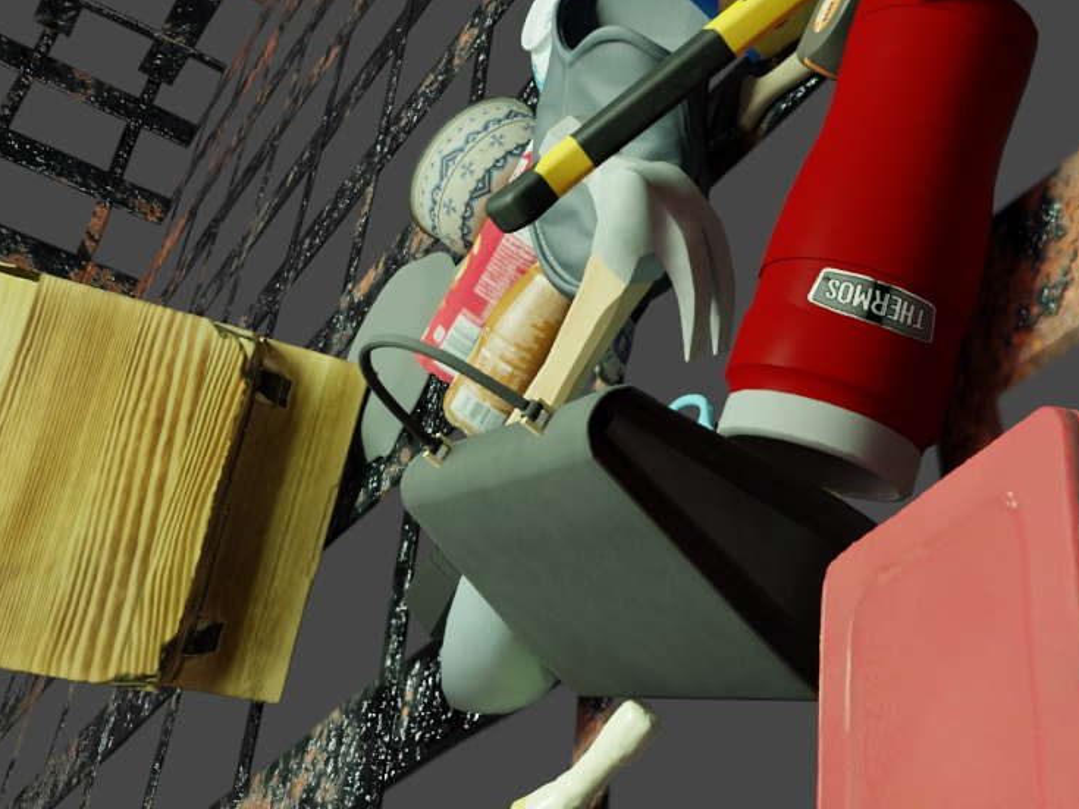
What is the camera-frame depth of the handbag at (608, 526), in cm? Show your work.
Edge pixels: (408, 467), (818, 693)
Physical size across the view ~ 19.0 cm
Apparent size = sqrt((818 - 408)**2 + (693 - 467)**2) = 468 px
Focal length ~ 1350 px
Depth = focal length * physical size / apparent size = 1350 * 19.0 / 468 = 54.8 cm
